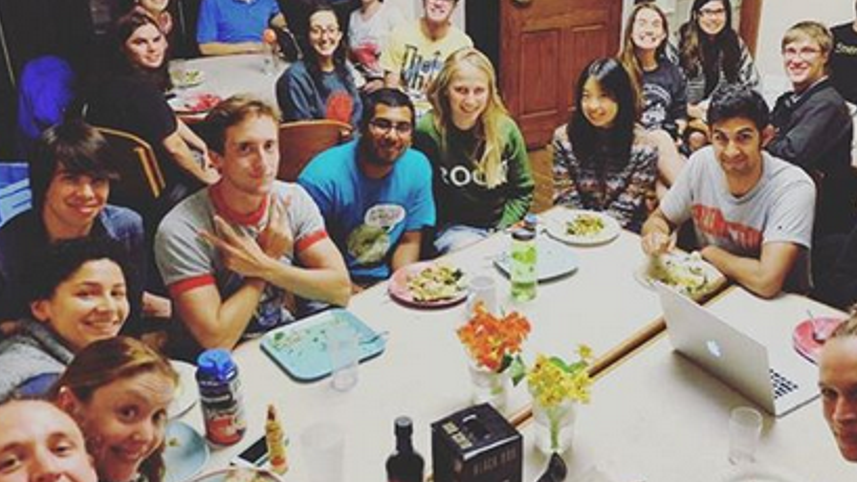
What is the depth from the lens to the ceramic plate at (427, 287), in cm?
219.6
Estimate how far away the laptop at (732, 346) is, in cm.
179.8
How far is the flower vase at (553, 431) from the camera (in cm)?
162.2
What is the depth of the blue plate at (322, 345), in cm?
193.2
